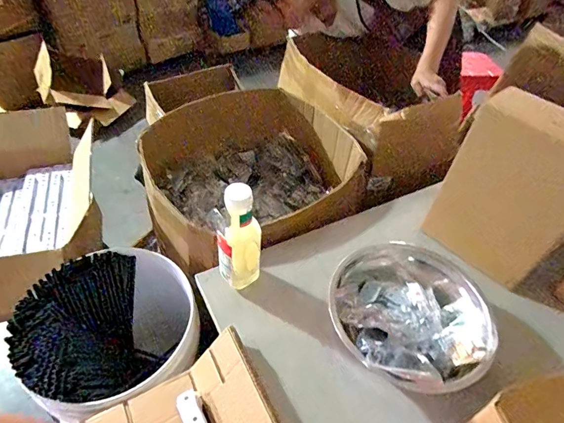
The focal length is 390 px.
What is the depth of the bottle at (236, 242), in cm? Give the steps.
Opposite edges: (238, 182), (238, 290)
Physical span ≈ 16.9 cm
Span in the image = 290 − 182 = 108 px
Depth = focal length × physical span ÷ span in the image = 390 × 16.9 ÷ 108 = 61.0 cm
